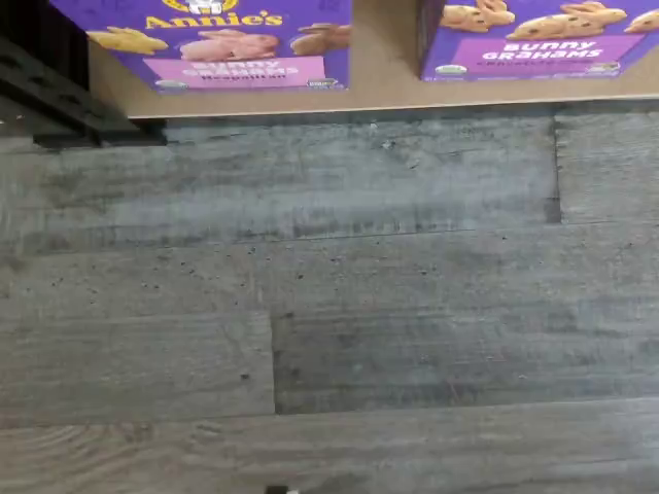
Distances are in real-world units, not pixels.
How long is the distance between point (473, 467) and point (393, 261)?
0.578 feet

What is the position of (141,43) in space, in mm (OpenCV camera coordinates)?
(-105, -115, 335)

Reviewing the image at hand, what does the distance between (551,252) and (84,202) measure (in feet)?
1.27

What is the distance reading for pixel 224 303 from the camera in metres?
0.51

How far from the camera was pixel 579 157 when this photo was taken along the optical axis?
507 mm

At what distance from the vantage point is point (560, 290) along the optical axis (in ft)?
1.65

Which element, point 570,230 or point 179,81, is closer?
point 179,81

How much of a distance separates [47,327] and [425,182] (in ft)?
1.10

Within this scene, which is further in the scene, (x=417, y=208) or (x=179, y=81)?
(x=417, y=208)

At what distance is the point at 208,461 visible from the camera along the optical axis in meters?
0.51

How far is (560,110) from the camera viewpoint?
509 mm

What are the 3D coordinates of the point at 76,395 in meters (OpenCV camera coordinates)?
(-0.215, 0.113, 0.514)

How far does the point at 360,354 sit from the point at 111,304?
8.27 inches

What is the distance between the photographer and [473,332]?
503mm

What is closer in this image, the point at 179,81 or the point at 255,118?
the point at 179,81

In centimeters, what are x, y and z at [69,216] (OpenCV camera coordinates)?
(-22.4, -3.5, 52.0)

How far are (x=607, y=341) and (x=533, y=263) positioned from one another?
84 mm

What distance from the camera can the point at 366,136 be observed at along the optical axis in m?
0.51

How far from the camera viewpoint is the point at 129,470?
51.0cm

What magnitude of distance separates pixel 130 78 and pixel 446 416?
0.35m

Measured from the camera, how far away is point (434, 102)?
44.4 cm
